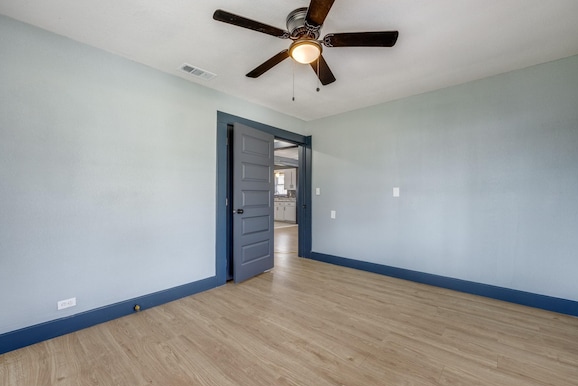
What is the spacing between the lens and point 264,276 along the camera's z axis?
365cm

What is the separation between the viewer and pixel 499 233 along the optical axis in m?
2.77

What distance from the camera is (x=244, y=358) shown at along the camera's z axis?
5.95 feet

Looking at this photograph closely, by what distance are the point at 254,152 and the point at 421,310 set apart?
282cm

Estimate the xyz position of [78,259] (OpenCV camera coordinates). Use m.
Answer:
(-1.86, 0.59, 2.27)

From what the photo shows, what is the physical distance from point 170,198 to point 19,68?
1542 mm

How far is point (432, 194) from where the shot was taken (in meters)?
3.28

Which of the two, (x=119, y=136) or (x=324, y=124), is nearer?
(x=119, y=136)

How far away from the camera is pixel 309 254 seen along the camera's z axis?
182 inches

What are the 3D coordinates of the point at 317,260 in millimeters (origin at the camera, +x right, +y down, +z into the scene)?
(532, 1237, 4526)

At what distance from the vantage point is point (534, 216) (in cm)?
257

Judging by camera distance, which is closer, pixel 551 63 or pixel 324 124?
pixel 551 63

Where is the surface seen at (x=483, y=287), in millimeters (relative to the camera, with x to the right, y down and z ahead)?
(2293, 1113, 2846)

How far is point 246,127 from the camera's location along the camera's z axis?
3500 millimetres

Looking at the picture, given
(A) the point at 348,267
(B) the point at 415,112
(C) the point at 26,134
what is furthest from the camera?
(A) the point at 348,267

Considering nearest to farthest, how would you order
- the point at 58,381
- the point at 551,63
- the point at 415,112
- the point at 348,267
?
1. the point at 58,381
2. the point at 551,63
3. the point at 415,112
4. the point at 348,267

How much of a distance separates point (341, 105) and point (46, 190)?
3.61m

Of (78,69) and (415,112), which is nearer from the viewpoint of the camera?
(78,69)

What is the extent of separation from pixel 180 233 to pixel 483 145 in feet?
12.2

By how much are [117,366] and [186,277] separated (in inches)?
49.4

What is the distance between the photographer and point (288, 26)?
6.27 feet

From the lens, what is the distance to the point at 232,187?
11.4ft

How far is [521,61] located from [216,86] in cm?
339
